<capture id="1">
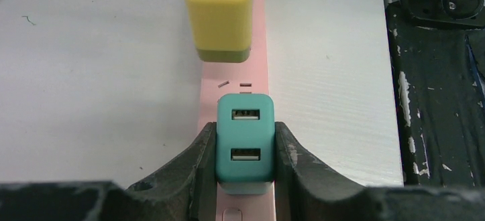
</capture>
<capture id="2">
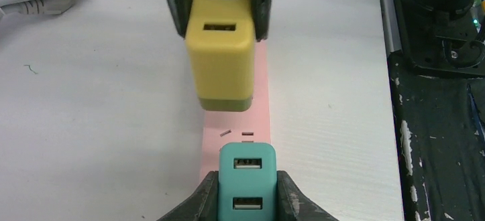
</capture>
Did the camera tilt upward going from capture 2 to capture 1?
no
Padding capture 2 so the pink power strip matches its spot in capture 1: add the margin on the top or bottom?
bottom
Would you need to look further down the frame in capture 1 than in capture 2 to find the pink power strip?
no
